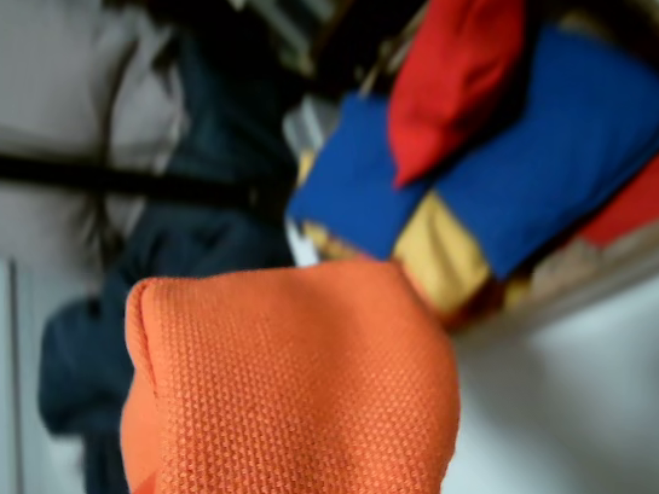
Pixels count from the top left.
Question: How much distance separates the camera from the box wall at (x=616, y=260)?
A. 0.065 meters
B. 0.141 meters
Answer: B.

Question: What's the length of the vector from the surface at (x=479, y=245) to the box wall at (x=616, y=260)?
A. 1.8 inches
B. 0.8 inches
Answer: A.

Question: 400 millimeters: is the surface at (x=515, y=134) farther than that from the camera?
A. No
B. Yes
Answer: A.

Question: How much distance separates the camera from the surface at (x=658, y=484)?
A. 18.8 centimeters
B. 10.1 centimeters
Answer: A.

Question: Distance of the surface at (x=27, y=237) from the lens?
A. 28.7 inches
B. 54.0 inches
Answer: A.

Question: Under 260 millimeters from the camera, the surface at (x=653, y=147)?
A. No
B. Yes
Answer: B.

